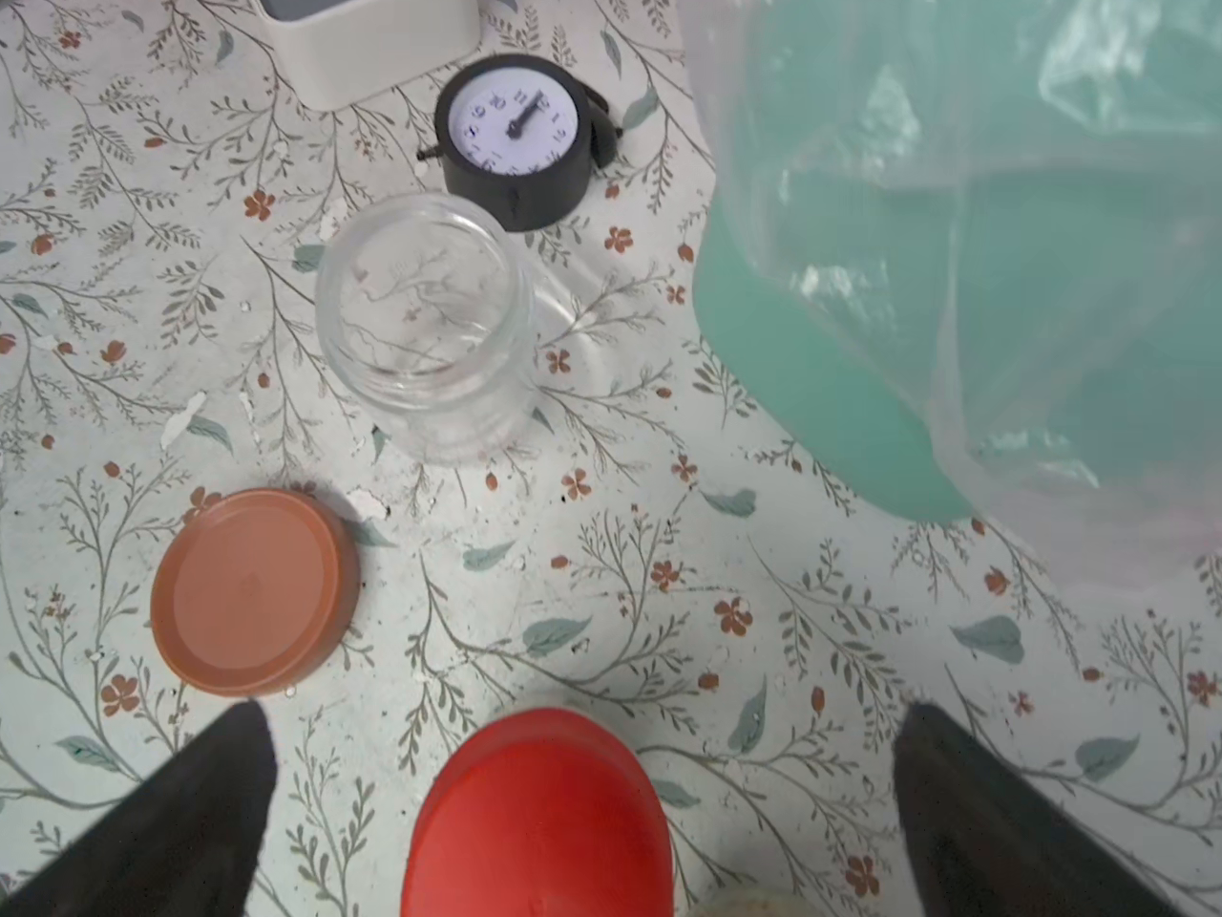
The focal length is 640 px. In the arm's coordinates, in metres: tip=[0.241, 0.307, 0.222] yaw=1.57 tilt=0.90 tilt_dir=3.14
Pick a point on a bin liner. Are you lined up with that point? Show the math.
Bin liner: pixel (1116, 117)
Going straight down, the gripper lands at: (586, 726)
Offset right in the picture ≈ 0.090 m
Offset up in the picture ≈ 0.091 m
Picture right, in the arm's axes = (cos(yaw), sin(yaw)) = (cos(1.57), sin(1.57)) = (0.001, 1.000)
Picture up, in the arm's axes = (-sin(yaw), cos(yaw)) = (-1.000, 0.001)
Move = offset right × picture right + offset up × picture up = 0.090 × (0.001, 1.000) + 0.091 × (-1.000, 0.001) = (-0.091, 0.090) m
Goal = tip + move = (0.241, 0.307) + (-0.091, 0.090) = (0.150, 0.397) m
Length of the move = √((-0.091)² + 0.090²) = 0.128 m
Lined up (within 0.02 m)? 0.128 ≥ 0.02, so no
